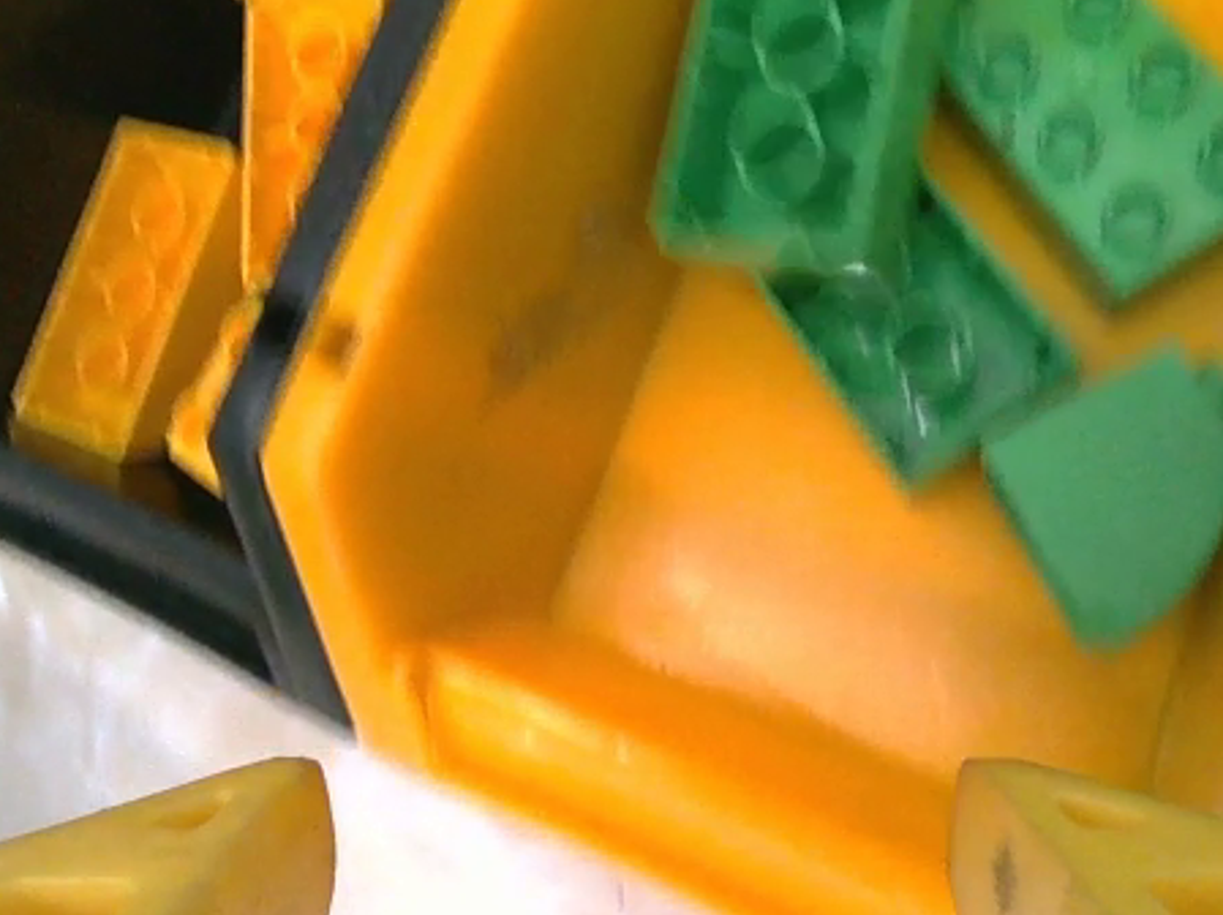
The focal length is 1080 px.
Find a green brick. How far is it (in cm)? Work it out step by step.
Pixel: (1115, 123)
Edge pixels: (1008, 165), (1181, 36)
Size in the image = √((1181 − 1008)² + (165 − 36)²) = 216 px
Real size ≈ 3.1 cm
Distance = focal length × real size / size in the image = 1080 × 3.1 / 216 = 15.5 cm
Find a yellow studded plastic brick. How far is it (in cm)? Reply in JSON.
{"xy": [148, 287], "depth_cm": 21.6}
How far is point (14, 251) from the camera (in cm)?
21.2
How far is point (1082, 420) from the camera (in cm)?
14.2
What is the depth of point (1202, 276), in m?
0.171
